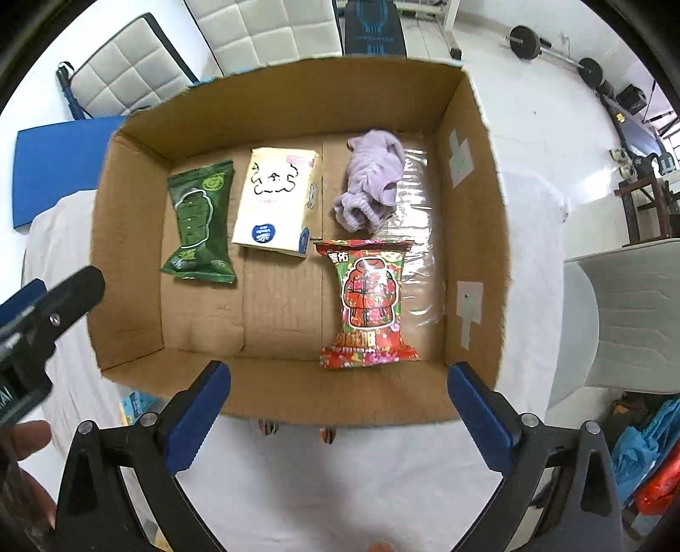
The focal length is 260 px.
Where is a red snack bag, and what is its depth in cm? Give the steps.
Pixel: (369, 267)
Edge pixels: (363, 239), (368, 365)
Span in the image = sqrt((368 - 363)**2 + (365 - 239)**2) = 126 px
Physical span ~ 10.1 cm
Depth = focal length * physical span / span in the image = 260 * 10.1 / 126 = 20.8 cm
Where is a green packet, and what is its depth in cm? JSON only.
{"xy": [199, 192], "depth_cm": 21.3}
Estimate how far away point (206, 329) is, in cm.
25.0
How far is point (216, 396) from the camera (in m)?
0.090
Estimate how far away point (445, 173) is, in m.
0.208
